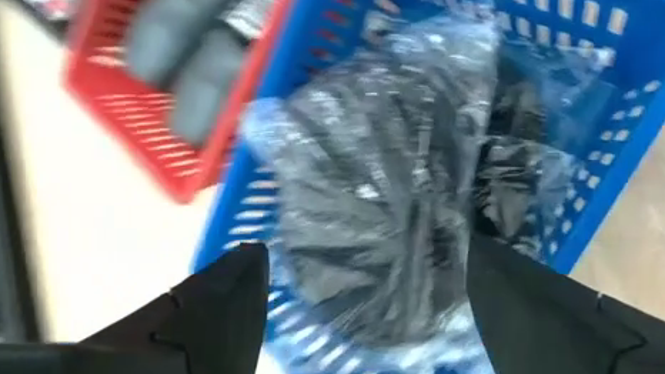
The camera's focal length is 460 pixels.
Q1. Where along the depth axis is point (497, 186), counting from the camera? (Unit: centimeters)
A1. 13.2 centimeters

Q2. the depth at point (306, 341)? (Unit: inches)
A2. 5.8 inches

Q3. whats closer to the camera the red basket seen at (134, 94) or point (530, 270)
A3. Point (530, 270)

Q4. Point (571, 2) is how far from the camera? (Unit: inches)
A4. 4.8 inches

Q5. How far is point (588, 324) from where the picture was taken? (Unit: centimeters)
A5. 6.6 centimeters

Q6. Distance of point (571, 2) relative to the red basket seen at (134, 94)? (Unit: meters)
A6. 0.192 meters

